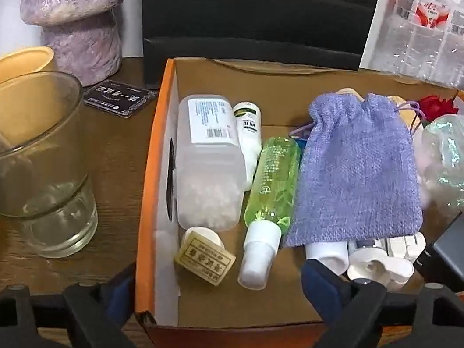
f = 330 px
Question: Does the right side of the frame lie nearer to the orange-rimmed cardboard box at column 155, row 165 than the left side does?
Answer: no

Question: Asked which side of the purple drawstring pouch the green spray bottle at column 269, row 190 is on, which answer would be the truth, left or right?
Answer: left

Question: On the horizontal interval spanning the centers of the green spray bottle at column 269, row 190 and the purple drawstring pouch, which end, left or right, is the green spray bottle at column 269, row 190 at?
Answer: left

